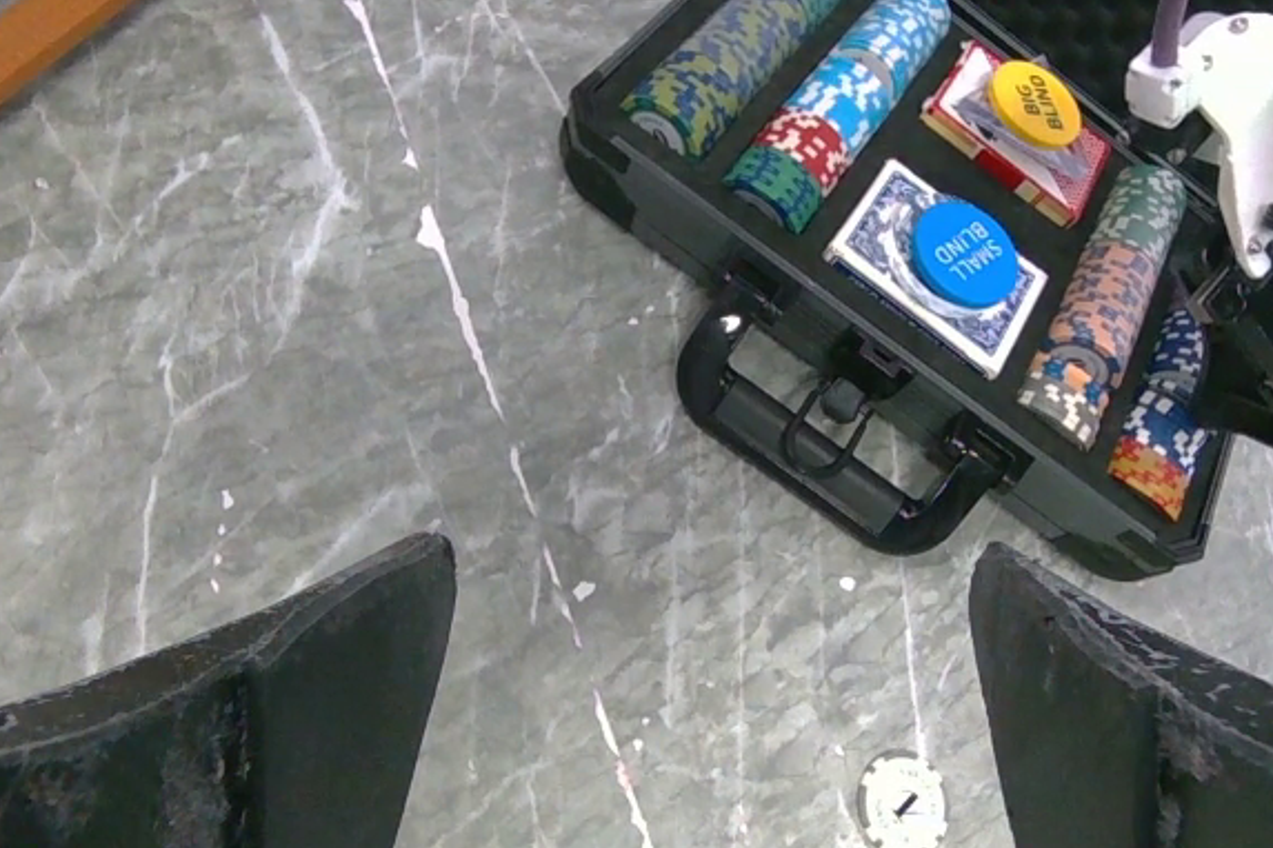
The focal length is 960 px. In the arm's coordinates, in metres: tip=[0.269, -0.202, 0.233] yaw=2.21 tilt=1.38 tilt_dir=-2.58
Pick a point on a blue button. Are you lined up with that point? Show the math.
Blue button: at (960, 240)
Going straight down, the gripper lands at: (491, 757)
Offset right in the picture: about 0.155 m
Offset up in the picture: about 0.206 m
Picture right, in the arm's axes = (cos(yaw), sin(yaw)) = (cos(2.21), sin(2.21)) = (-0.597, 0.803)
Picture up, in the arm's axes = (-sin(yaw), cos(yaw)) = (-0.803, -0.597)
Move = offset right * picture right + offset up * picture up = 0.155 * (-0.597, 0.803) + 0.206 * (-0.803, -0.597) = (-0.258, 0.001) m
New position = tip + move = (0.269, -0.202) + (-0.258, 0.001) = (0.011, -0.201) m
Distance to move = sqrt((-0.258)^2 + 0.001^2) = 0.258 m
Lined up (within 0.02 m)? 0.258 >= 0.02, so no
